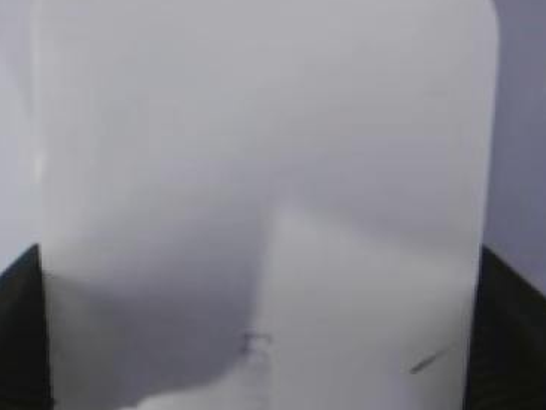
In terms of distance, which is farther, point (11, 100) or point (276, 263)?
point (11, 100)

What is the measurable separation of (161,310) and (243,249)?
0.015 metres

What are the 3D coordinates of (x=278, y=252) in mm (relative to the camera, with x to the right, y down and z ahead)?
(1, 6, 102)

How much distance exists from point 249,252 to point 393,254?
0.019 metres

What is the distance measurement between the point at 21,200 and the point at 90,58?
64mm

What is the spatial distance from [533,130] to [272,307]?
5.7cm

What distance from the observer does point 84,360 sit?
0.358 ft

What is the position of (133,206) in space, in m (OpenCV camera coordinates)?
(-0.019, 0.000, 0.100)

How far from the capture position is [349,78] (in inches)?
3.66

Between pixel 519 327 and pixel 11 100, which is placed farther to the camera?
pixel 11 100

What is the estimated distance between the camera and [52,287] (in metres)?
0.104

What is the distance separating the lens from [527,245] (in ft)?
0.444

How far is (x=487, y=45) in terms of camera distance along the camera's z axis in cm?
9.2

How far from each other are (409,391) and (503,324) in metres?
0.022

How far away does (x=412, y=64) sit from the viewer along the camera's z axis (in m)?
0.092

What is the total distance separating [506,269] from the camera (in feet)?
0.350

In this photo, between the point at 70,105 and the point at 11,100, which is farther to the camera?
the point at 11,100

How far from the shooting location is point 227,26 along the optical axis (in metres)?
0.091

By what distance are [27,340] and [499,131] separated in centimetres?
8.3

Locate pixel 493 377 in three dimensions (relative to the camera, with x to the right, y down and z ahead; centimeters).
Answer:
(2.8, 2.2, 9.8)

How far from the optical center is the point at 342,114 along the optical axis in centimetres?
9.5
